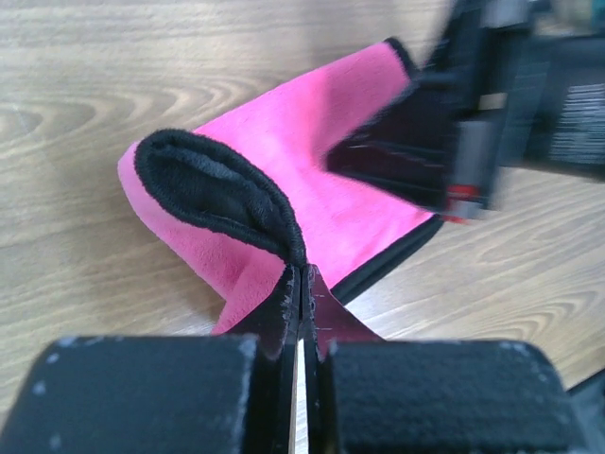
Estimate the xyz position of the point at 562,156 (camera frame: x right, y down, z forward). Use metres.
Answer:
(0.106, -0.027, 0.148)

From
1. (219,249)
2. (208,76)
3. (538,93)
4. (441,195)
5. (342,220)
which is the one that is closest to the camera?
(538,93)

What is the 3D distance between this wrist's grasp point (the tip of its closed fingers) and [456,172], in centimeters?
8.0

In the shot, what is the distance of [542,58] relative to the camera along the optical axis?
0.469ft

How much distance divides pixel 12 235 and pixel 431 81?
220 millimetres

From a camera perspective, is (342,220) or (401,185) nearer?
(401,185)

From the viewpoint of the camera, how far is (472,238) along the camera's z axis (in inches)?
11.85

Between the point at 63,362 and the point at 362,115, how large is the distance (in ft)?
0.821

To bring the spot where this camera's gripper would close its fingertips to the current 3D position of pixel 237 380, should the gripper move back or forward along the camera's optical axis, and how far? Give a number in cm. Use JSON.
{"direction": "back", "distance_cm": 11.8}

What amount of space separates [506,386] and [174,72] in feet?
0.779

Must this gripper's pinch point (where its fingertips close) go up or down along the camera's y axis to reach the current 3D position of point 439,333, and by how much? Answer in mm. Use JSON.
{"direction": "down", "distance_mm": 68}

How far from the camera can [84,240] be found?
20.1 centimetres

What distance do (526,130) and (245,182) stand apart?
12.0 cm

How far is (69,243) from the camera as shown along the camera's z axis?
198 millimetres

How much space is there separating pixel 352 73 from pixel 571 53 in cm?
14.2

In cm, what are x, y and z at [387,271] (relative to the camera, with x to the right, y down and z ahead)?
(6.0, 3.4, 26.7)

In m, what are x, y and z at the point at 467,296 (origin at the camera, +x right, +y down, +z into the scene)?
(0.133, 0.059, 0.298)

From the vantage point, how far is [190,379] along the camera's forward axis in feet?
0.101

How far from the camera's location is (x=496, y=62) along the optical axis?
0.139m

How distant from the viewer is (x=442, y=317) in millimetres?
288

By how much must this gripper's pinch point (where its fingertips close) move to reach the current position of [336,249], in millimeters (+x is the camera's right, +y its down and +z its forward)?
(23, -1, 99)

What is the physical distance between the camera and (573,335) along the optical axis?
343 mm

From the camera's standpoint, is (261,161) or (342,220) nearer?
(261,161)

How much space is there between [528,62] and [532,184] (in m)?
0.232

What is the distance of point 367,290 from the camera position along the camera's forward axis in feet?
0.867

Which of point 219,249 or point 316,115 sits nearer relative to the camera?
point 219,249

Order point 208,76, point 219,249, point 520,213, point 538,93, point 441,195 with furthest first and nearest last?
point 520,213 > point 208,76 > point 219,249 > point 441,195 > point 538,93
